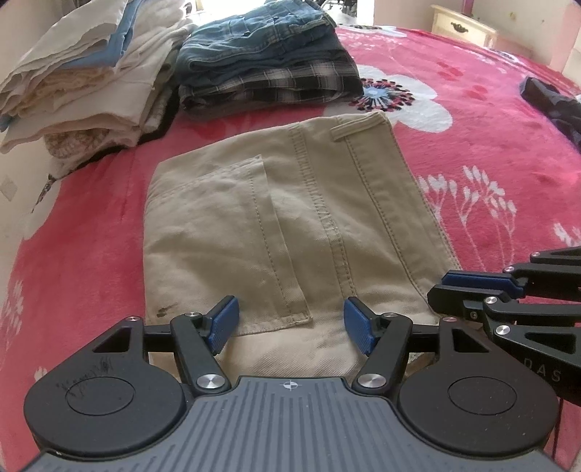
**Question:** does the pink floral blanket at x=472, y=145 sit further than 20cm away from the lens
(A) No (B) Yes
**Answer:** (B) Yes

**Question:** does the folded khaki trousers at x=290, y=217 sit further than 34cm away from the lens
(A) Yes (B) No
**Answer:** (B) No

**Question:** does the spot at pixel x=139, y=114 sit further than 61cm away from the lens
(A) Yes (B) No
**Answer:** (B) No

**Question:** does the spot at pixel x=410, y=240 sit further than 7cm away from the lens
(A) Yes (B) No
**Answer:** (A) Yes

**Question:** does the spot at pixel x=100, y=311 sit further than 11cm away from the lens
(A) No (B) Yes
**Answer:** (B) Yes

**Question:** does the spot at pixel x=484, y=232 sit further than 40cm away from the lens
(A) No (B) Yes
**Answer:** (A) No

